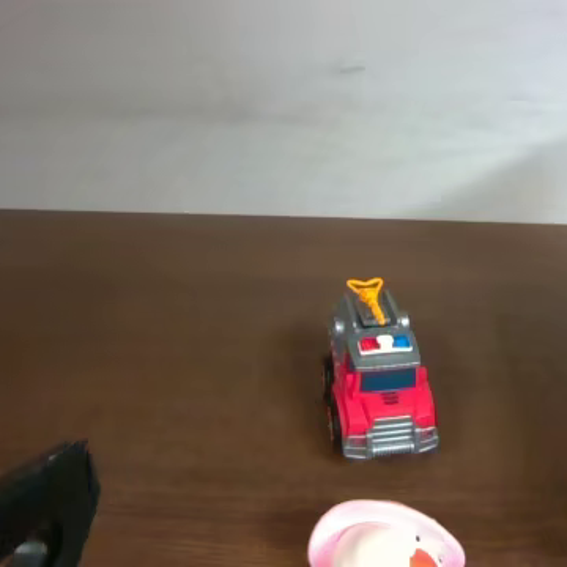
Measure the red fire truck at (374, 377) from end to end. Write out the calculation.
Actual size ≈ 10.8 cm
Endpoints: (361, 282), (386, 453)
Apparent size = √((386 - 361)² + (453 - 282)²) = 173 px
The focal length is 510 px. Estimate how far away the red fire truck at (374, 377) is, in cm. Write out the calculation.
Depth = focal length × actual size / apparent size = 510 × 10.8 / 173 = 31.8 cm
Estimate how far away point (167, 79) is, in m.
0.565
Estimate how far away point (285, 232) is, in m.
0.586
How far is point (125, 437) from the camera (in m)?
0.319
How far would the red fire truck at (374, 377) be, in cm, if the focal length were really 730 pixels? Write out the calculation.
Depth = focal length × actual size / apparent size = 730 × 10.8 / 173 = 45.6 cm
